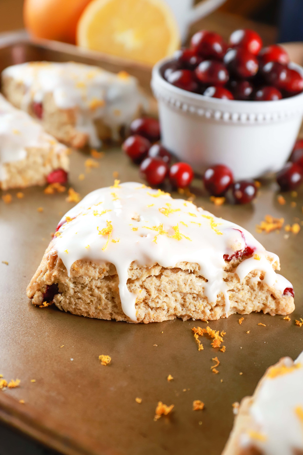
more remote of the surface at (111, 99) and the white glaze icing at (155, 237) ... The surface at (111, 99)
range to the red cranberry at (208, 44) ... 359 millimetres
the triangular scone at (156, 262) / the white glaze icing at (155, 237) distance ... 10 millimetres
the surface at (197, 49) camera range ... 365 millimetres
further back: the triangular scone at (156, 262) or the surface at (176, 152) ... The surface at (176, 152)
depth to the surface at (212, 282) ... 279 millimetres
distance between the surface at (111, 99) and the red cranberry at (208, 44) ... 91 millimetres
